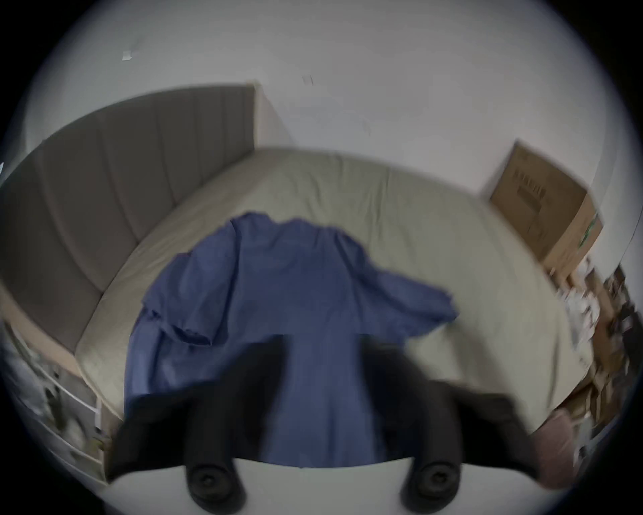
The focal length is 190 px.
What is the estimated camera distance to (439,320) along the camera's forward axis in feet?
0.91

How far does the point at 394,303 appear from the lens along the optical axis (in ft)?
0.92

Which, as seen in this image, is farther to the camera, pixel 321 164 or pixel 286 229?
pixel 321 164

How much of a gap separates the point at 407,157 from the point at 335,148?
397 millimetres

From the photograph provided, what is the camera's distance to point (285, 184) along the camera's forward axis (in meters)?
0.54

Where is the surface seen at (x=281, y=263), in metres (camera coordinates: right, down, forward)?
(-0.068, 0.008, 0.313)

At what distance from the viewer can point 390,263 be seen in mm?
368

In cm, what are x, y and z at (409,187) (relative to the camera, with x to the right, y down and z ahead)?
(34.1, -27.7, 66.1)

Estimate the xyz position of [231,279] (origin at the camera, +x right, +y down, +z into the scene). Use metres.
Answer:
(-0.142, 0.033, 0.277)

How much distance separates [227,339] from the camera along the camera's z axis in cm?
22.2

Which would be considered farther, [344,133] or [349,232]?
[344,133]

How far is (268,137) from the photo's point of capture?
2.926 ft

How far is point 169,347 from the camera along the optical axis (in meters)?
0.19

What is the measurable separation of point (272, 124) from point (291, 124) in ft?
0.33

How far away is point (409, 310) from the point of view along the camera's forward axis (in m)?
0.28

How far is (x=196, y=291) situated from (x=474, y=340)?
1.586ft

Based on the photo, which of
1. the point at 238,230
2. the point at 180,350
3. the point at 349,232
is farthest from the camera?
the point at 349,232

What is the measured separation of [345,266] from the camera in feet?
1.02

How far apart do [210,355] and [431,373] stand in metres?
0.32

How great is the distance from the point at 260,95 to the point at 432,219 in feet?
3.26

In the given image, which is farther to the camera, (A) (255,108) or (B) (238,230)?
(A) (255,108)

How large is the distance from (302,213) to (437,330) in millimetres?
380

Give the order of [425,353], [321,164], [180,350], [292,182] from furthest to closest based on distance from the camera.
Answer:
[321,164] > [292,182] > [425,353] > [180,350]
